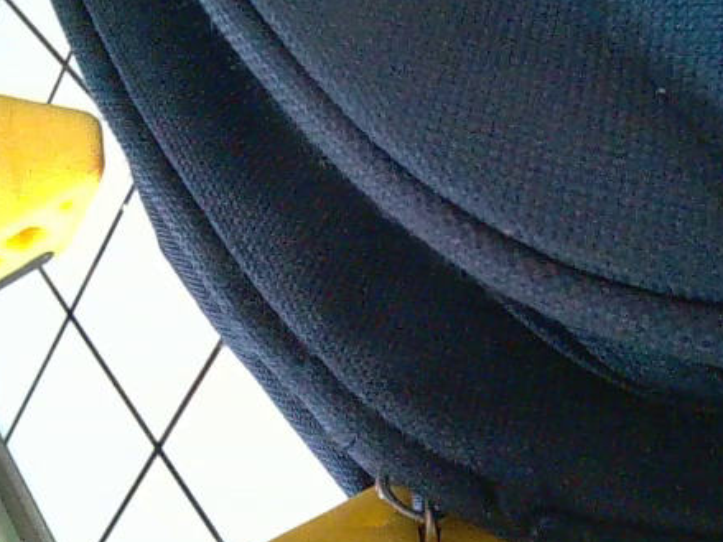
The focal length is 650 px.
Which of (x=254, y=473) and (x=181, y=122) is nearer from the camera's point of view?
(x=181, y=122)

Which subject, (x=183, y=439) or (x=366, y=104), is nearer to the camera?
(x=366, y=104)

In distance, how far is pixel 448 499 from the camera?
0.072m

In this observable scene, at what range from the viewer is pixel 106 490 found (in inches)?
13.33

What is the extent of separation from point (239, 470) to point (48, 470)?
151 mm

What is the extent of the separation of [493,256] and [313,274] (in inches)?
0.99

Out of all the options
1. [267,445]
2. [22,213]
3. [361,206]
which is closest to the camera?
[361,206]

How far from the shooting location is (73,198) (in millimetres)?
152

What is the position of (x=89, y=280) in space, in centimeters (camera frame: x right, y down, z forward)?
(-14.4, 0.5, 35.7)

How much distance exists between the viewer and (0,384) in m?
0.407

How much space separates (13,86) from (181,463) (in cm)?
26.5

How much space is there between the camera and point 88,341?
0.355 m

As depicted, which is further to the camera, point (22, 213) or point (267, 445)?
point (267, 445)

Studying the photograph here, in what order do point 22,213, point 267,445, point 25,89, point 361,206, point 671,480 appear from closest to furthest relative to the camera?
point 671,480 → point 361,206 → point 22,213 → point 267,445 → point 25,89

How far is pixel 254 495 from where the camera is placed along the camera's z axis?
0.277 meters

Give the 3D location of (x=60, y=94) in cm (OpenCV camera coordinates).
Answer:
(-17.1, -10.0, 38.4)

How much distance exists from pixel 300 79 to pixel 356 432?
42 mm

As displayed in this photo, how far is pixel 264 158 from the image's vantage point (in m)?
0.092

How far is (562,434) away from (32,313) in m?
0.382

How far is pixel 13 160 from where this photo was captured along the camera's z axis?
0.149 metres

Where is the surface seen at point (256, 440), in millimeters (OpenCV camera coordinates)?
(-44, 72, 278)

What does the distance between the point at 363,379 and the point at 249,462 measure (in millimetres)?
219

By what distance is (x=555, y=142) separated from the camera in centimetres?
6.8
